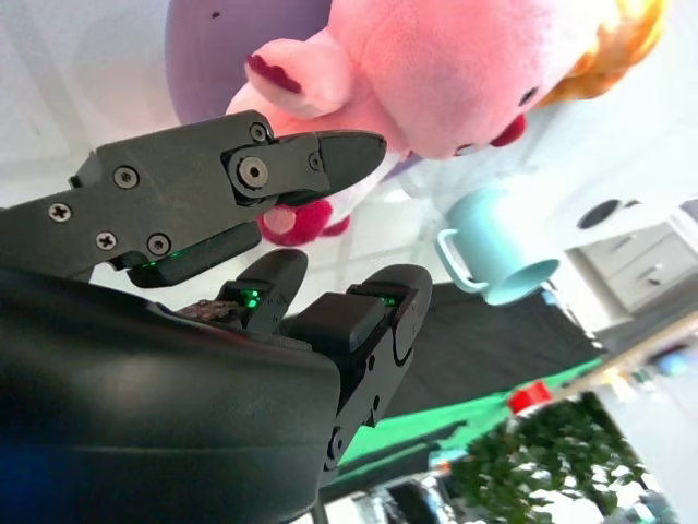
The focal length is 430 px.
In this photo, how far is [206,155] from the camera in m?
0.083

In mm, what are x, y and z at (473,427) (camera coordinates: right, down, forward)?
(319, 425, 1122)

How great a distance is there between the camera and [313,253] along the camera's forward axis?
1.363 ft

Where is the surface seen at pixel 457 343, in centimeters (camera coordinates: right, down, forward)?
(21.7, 16.1, 88.8)

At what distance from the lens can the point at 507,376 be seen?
2.907 ft

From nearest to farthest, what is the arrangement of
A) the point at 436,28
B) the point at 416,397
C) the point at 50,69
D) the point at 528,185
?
the point at 436,28 → the point at 50,69 → the point at 528,185 → the point at 416,397

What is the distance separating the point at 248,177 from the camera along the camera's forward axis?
8.9 centimetres

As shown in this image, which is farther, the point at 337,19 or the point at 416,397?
the point at 416,397

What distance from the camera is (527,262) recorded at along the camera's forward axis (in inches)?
14.30

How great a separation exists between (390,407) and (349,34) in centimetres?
72.9

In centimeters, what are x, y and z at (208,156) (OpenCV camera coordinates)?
(-2.8, -2.1, 8.4)

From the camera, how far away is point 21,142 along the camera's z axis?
0.751 ft

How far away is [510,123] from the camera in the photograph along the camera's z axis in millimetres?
188

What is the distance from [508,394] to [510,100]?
0.860m

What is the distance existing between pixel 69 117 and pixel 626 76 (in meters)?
0.425

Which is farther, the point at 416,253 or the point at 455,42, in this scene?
the point at 416,253

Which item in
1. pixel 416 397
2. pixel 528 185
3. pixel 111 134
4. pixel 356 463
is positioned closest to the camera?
pixel 111 134

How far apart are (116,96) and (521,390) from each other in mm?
921

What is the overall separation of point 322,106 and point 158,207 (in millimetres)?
94

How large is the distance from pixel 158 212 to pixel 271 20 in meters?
0.182

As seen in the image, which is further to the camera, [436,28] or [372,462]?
[372,462]

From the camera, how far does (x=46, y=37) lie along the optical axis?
195 millimetres

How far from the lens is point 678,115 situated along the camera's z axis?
18.08 inches
